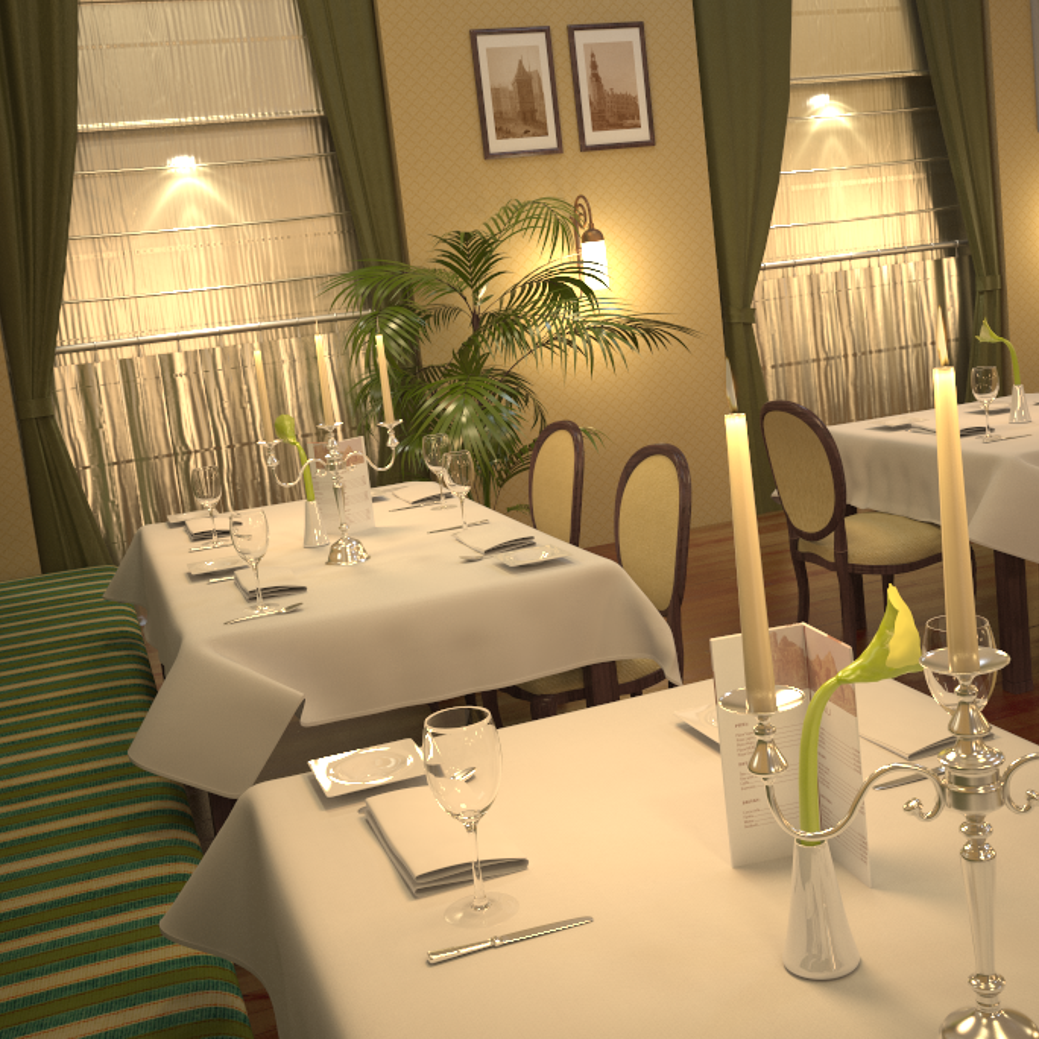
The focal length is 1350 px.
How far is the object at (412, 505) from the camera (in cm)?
427.9
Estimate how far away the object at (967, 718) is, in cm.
165.3
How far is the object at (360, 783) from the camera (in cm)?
195.9
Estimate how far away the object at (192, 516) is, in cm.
447.6
